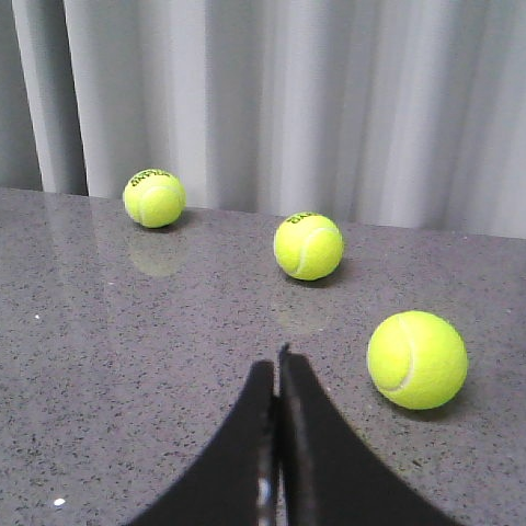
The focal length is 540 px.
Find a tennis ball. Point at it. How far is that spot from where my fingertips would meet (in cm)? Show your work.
Where the fingertips would meet: at (284, 398), depth ≈ 11.7 cm
Tennis ball: at (416, 358), depth ≈ 35.0 cm
Forward = object depth - fingertip depth = 35.0 - 11.7 = 23.3 cm
Right of the fingertips ≈ 9.2 cm
Down from the fingertips ≈ 3.8 cm
Distance = √(forward² + right² + down²) = √(23.3² + 9.2² + 3.8²) = 25.3 cm
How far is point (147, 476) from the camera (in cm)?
32.3
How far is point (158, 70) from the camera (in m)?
0.650
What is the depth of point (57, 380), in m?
0.395
